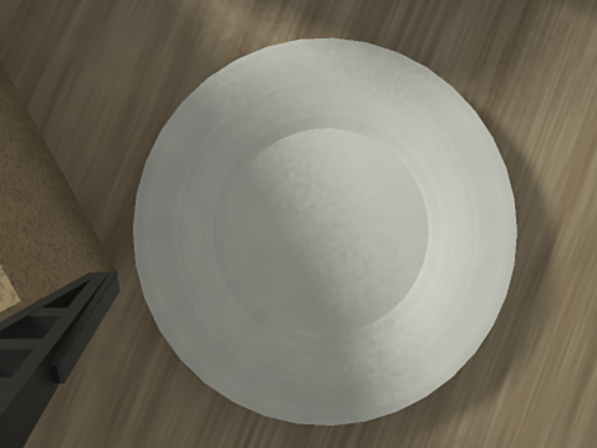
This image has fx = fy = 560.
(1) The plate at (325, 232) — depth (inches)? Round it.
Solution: 9
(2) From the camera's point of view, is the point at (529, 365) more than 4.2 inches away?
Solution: yep
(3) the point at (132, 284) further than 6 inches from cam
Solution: yep
